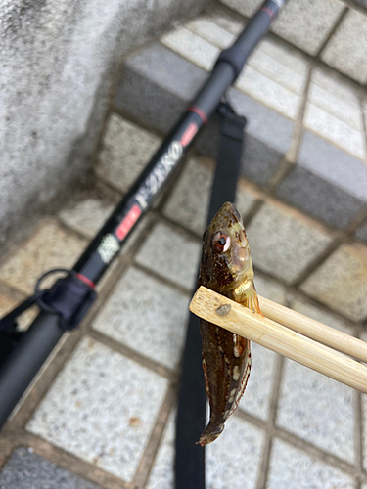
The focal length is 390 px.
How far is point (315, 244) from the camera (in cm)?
40.9
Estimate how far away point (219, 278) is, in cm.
22.8
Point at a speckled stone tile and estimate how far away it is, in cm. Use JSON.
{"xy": [101, 409], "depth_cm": 31.5}
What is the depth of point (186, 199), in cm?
42.3
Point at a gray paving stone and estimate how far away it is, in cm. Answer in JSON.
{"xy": [178, 85], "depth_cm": 36.3}
